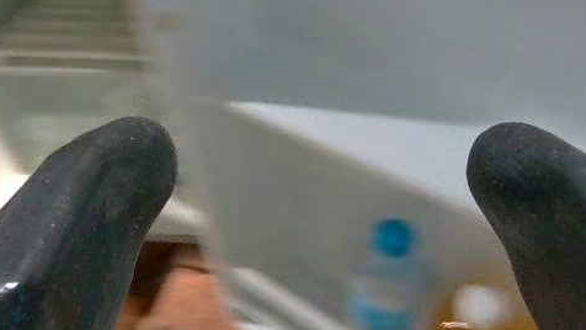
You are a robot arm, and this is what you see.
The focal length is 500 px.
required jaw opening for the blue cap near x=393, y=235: 3 centimetres
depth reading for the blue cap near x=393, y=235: 40 centimetres
